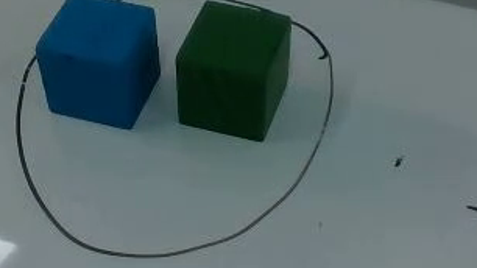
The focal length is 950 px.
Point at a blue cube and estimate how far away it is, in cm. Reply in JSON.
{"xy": [97, 50], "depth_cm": 48.7}
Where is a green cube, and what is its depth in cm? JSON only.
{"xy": [233, 64], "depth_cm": 47.4}
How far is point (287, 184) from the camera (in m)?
0.492
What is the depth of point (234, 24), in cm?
49.3
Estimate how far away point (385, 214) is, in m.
0.476
